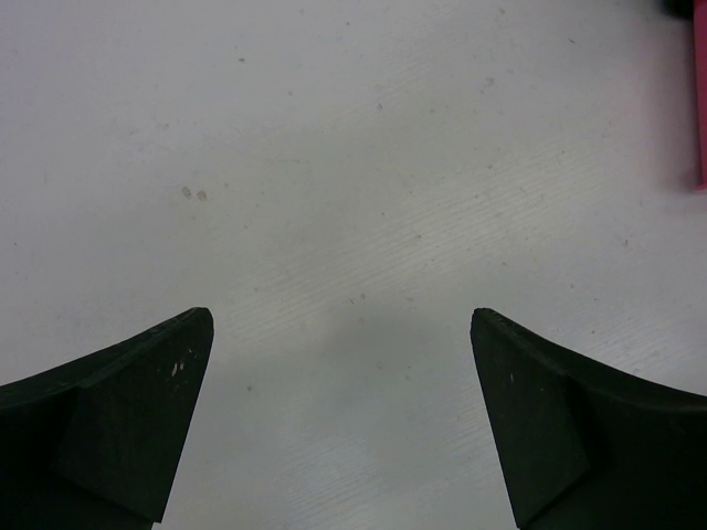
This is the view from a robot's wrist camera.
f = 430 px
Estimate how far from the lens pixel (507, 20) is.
I'd estimate 11.2 inches.
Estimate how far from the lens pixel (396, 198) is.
I'd estimate 11.1 inches.
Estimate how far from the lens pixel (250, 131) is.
I'd estimate 11.5 inches.
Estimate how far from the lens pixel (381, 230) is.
I'd estimate 11.1 inches.
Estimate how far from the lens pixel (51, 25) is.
I'd estimate 12.1 inches.
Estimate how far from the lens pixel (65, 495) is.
I'd estimate 3.0 inches.
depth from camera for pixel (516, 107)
11.0 inches, roughly.
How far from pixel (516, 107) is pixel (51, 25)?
It comes to 13.1 inches.
